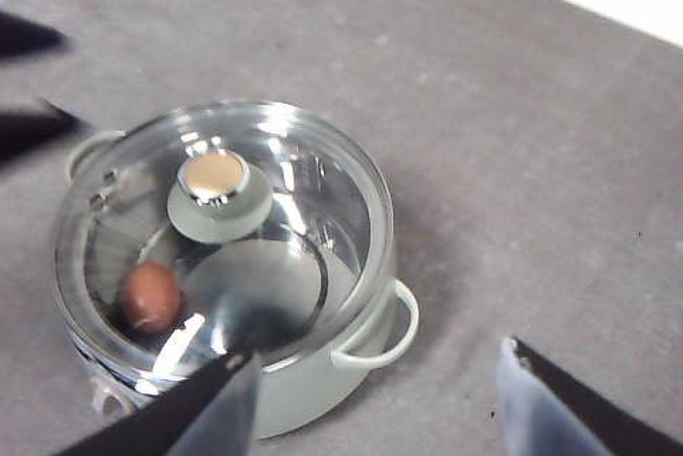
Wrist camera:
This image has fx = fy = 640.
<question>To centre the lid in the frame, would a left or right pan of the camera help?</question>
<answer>Left</answer>
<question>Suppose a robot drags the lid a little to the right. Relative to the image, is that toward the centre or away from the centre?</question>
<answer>Toward the centre</answer>
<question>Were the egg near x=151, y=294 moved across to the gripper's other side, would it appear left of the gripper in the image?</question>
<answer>No</answer>
